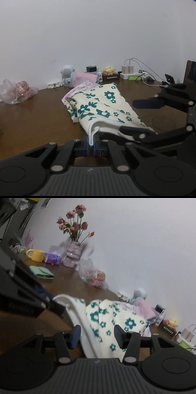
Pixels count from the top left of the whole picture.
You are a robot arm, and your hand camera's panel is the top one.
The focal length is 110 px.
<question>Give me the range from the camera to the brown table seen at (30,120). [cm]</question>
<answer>33.3</answer>
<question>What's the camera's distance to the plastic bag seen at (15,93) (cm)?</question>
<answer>49.3</answer>
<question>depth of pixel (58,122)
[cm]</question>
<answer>31.9</answer>
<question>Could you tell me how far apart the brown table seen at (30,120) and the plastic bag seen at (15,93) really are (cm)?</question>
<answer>29.0</answer>
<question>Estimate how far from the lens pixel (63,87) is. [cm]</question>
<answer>67.0</answer>
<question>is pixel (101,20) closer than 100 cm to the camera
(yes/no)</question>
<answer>yes</answer>
